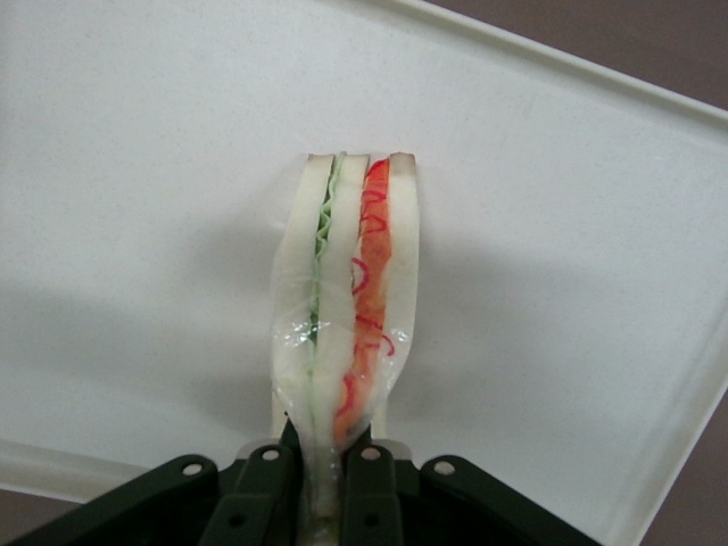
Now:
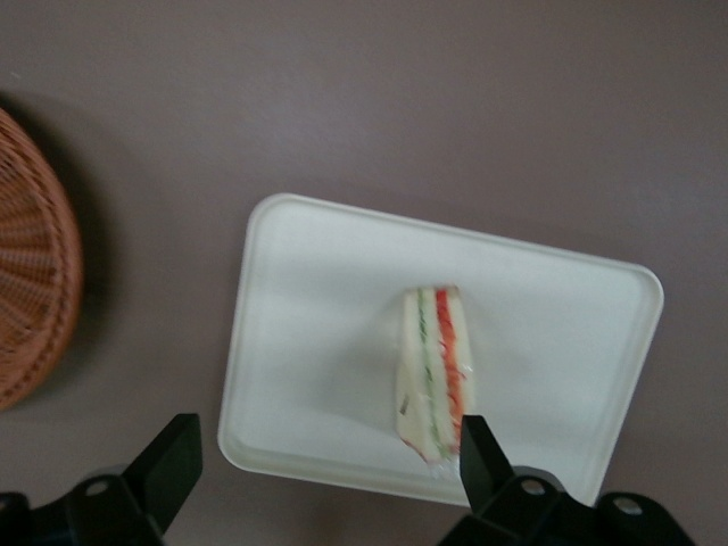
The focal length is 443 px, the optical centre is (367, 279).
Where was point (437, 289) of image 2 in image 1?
[372, 158]
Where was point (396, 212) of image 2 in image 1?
out of view
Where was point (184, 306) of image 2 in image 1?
out of view
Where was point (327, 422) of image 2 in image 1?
[151, 406]
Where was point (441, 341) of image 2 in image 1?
[370, 255]
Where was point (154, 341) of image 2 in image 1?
out of view
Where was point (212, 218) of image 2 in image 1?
out of view
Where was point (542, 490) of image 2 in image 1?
on the gripper
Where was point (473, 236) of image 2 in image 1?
[460, 43]
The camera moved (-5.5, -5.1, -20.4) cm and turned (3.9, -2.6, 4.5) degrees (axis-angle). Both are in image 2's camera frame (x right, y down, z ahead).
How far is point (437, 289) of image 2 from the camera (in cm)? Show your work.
In image 1: (372, 158)
Lens distortion: small
Corrected for the turn = (372, 158) rotated by (-3.9, 2.6, -4.5) degrees = (384, 189)
Disparity in y = 189 - 289 = -100 px
Pixels from centre = 189 - 279 = -90 px
Depth = (focal length * move down - pixels from centre * move ahead) / disparity = (443 * (-5.1) - (-90) * (-20.4)) / (-100) = (-2259.3 - 1836) / (-100) = -4095.3 / (-100) = 41.0 cm
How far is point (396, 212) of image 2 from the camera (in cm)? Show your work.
In image 1: out of view, so can't triangulate
Depth: about 38.9 cm
